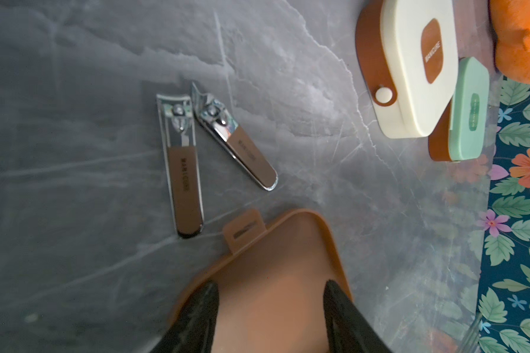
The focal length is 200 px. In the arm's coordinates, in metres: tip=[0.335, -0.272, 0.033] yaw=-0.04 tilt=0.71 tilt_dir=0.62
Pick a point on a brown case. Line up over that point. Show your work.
Brown case: pixel (278, 266)
Going straight down, the gripper lands at: (255, 273)
Error right in the image ≈ 0.016 m
Error up in the image ≈ -0.001 m
Image right, in the arm's axes = (cos(yaw), sin(yaw)) = (cos(-0.04), sin(-0.04)) = (0.999, -0.040)
Image up, in the arm's axes = (-sin(yaw), cos(yaw)) = (0.040, 0.999)
Move = error right * image right + error up * image up = 0.016 * (0.999, -0.040) + (-0.001) * (0.040, 0.999) = (0.016, -0.002) m
New position = tip + move = (0.335, -0.272) + (0.016, -0.002) = (0.351, -0.274) m
Length of the move = sqrt(0.016^2 + (-0.002)^2) = 0.016 m
Lined up already (within 0.02 m)? 0.016 < 0.02, so yes
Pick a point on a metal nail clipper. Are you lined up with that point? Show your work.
Metal nail clipper: pixel (184, 108)
Going straight down, the gripper lands at: (255, 273)
Error right in the image ≈ -0.036 m
Error up in the image ≈ 0.077 m
Image right, in the arm's axes = (cos(yaw), sin(yaw)) = (cos(-0.04), sin(-0.04)) = (0.999, -0.040)
Image up, in the arm's axes = (-sin(yaw), cos(yaw)) = (0.040, 0.999)
Move = error right * image right + error up * image up = -0.036 * (0.999, -0.040) + 0.077 * (0.040, 0.999) = (-0.033, 0.078) m
New position = tip + move = (0.335, -0.272) + (-0.033, 0.078) = (0.302, -0.194) m
Length of the move = sqrt((-0.033)^2 + 0.078^2) = 0.085 m
Lined up (within 0.02 m)? 0.085 >= 0.02, so no
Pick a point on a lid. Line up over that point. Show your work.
Lid: pixel (471, 89)
Going straight down, the gripper lands at: (255, 273)
Error right in the image ≈ 0.261 m
Error up in the image ≈ 0.136 m
Image right, in the arm's axes = (cos(yaw), sin(yaw)) = (cos(-0.04), sin(-0.04)) = (0.999, -0.040)
Image up, in the arm's axes = (-sin(yaw), cos(yaw)) = (0.040, 0.999)
Move = error right * image right + error up * image up = 0.261 * (0.999, -0.040) + 0.136 * (0.040, 0.999) = (0.266, 0.125) m
New position = tip + move = (0.335, -0.272) + (0.266, 0.125) = (0.601, -0.147) m
Length of the move = sqrt(0.266^2 + 0.125^2) = 0.294 m
Lined up already (within 0.02 m)? 0.294 >= 0.02, so no
